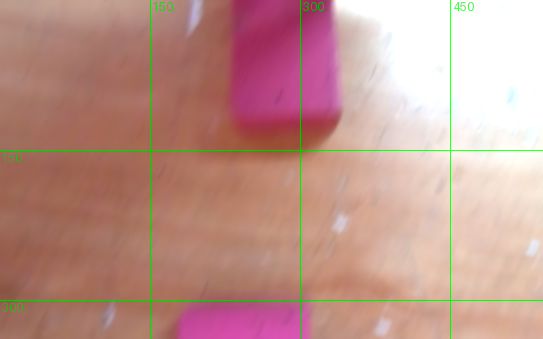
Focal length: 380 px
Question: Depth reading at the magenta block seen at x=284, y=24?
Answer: I'd estimate 9.4 centimetres.

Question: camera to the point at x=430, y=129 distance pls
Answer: 10.9 centimetres from the camera.

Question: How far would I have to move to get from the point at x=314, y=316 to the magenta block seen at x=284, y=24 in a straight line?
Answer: Roughly 7.1 centimetres.

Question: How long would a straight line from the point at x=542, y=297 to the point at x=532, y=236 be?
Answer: They're about 1.5 centimetres apart.

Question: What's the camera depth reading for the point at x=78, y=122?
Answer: Roughly 11.9 centimetres.

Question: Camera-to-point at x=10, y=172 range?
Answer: Close to 11.8 centimetres.

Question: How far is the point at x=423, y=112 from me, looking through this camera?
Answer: 11.0 centimetres from the camera.

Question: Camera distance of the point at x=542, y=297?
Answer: 9.9 centimetres or so.

